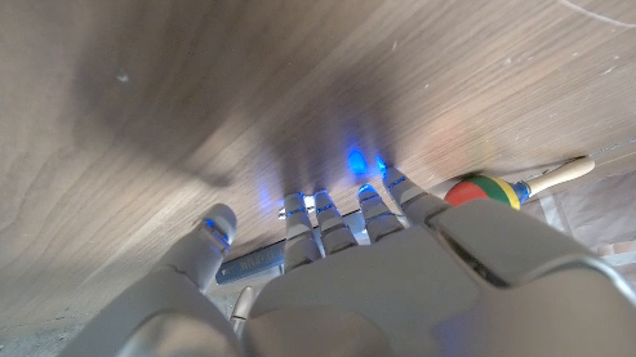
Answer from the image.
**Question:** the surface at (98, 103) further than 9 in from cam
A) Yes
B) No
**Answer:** B

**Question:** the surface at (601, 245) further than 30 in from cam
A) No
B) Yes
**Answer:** A

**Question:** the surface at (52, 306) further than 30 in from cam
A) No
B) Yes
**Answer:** A

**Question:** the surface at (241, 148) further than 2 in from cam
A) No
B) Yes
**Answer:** B

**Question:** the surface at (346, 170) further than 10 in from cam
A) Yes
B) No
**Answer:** B

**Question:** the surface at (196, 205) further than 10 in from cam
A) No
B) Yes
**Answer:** A

